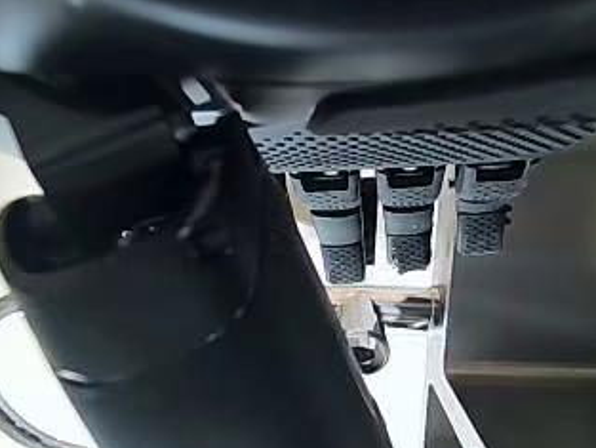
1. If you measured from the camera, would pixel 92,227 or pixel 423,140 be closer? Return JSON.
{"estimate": "pixel 92,227"}
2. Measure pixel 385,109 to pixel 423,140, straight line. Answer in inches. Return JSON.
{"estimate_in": 1.0}
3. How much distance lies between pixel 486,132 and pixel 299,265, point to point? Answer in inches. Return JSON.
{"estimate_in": 1.2}
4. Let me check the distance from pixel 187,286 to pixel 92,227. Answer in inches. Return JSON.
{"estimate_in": 0.5}
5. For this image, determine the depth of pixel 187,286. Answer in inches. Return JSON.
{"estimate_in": 2.4}
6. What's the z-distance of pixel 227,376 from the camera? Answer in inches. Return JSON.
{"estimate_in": 2.6}
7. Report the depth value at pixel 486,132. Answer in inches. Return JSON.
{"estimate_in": 3.0}
